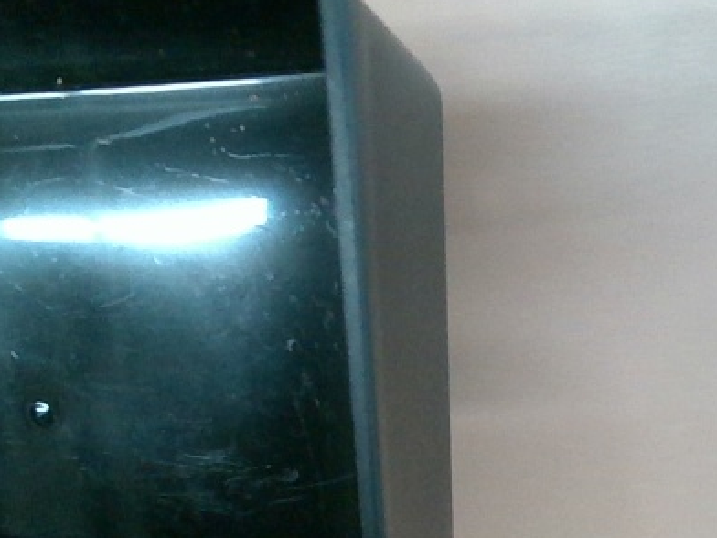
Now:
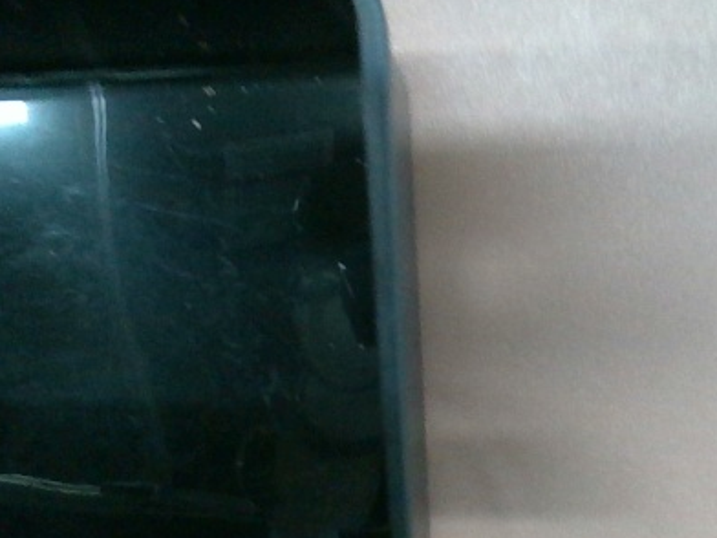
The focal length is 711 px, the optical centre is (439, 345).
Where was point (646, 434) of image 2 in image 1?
out of view
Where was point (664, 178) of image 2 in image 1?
out of view
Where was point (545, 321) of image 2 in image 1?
out of view
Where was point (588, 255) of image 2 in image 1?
out of view
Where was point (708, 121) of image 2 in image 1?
out of view
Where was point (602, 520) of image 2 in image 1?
out of view
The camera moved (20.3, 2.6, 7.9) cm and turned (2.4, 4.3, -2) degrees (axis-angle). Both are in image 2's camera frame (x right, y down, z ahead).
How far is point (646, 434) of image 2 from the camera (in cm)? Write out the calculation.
In image 1: out of view, so can't triangulate
Depth ≈ 22.7 cm
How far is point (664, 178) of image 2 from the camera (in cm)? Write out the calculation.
In image 1: out of view, so can't triangulate
Depth ≈ 20.3 cm
